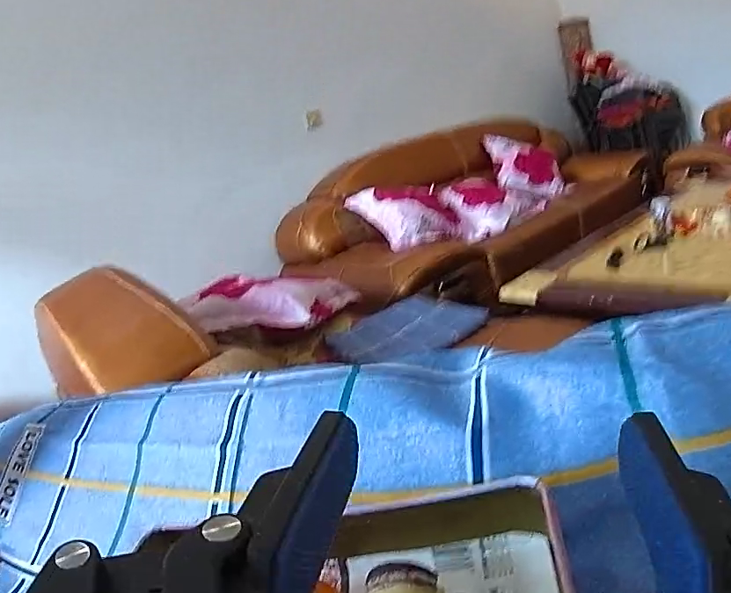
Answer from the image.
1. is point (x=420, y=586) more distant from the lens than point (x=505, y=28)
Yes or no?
No.
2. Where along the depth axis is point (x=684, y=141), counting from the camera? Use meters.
3.34 meters.
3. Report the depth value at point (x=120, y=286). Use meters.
1.23 meters.
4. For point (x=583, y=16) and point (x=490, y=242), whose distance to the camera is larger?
Point (x=583, y=16).
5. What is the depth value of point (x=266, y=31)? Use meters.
2.49 meters.
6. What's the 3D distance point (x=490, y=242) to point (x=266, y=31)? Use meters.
1.56 meters.
